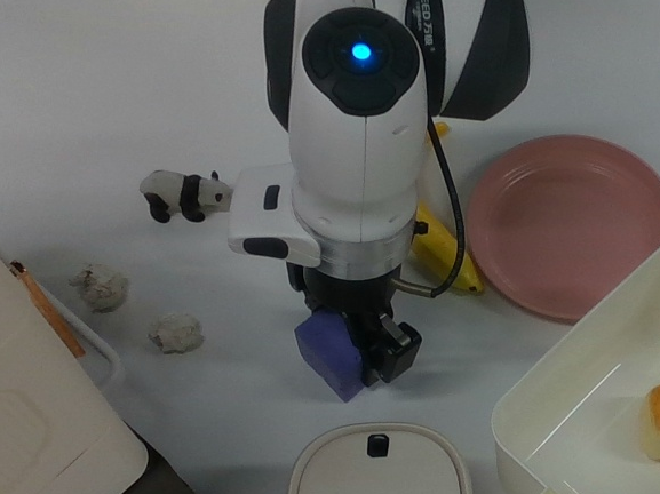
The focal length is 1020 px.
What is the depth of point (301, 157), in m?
0.632
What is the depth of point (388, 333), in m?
0.794
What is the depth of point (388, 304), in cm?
78.6
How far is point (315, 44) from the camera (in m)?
0.591
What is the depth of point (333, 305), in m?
0.767
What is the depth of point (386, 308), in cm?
78.7
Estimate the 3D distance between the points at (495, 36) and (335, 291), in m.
0.214
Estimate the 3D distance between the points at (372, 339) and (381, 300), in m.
0.064
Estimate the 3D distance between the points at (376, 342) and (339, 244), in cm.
15.8
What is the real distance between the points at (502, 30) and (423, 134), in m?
0.098
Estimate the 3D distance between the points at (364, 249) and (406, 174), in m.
0.072
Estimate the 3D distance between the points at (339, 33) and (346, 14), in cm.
1.5
